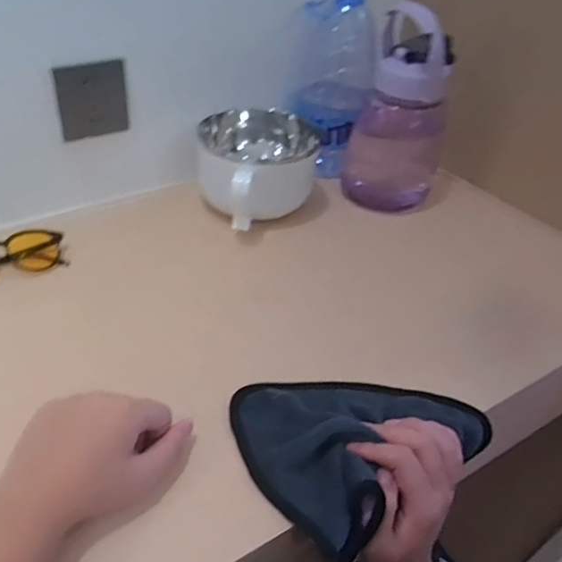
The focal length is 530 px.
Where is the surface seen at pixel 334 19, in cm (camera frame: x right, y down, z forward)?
(6.2, -32.1, 69.6)

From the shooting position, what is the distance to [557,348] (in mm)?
798

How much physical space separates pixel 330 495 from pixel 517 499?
0.824 metres

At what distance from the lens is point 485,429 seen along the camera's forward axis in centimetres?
47.7

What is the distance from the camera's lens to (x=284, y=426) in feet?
1.425

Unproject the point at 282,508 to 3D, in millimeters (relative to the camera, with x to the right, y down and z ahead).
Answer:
(1, 169, 383)

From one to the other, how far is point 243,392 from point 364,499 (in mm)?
139

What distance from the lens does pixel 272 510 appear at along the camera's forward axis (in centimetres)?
38.4

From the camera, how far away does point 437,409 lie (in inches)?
18.54

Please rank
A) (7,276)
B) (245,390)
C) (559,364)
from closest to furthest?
(245,390)
(7,276)
(559,364)

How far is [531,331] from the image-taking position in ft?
2.637

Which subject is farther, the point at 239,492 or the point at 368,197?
the point at 368,197

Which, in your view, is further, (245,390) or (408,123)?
(408,123)

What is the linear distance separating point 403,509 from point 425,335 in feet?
1.607

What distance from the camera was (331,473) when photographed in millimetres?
397

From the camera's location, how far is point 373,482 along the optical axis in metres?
0.389

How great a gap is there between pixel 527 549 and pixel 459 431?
804 mm

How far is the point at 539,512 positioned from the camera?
1.037 meters

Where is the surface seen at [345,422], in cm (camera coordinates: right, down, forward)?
(5.1, 11.6, 43.0)

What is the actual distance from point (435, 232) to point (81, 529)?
0.606 m

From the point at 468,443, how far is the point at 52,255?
0.467m

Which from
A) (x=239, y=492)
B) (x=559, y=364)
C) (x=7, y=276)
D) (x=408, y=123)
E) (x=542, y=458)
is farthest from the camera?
(x=542, y=458)

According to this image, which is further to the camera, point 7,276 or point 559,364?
point 559,364
